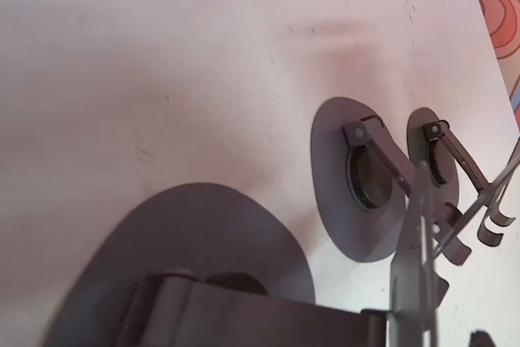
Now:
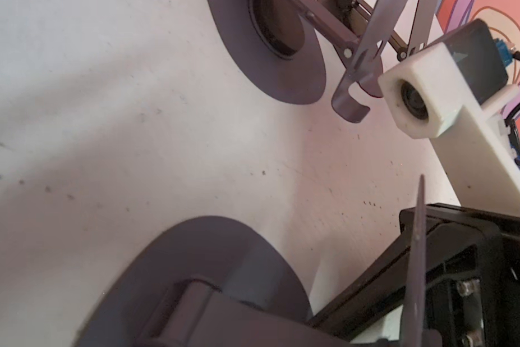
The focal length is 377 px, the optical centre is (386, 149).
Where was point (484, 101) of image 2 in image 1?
moved
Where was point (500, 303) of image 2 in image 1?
out of view
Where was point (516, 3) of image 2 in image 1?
out of view
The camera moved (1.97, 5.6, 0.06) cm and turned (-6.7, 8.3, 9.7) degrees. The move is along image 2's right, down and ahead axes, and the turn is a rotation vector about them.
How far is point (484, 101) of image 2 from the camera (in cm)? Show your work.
Match in image 1: it moved, so can't triangulate
Depth ≈ 16.5 cm
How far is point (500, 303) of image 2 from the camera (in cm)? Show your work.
Match in image 1: out of view, so can't triangulate
Depth ≈ 15.6 cm
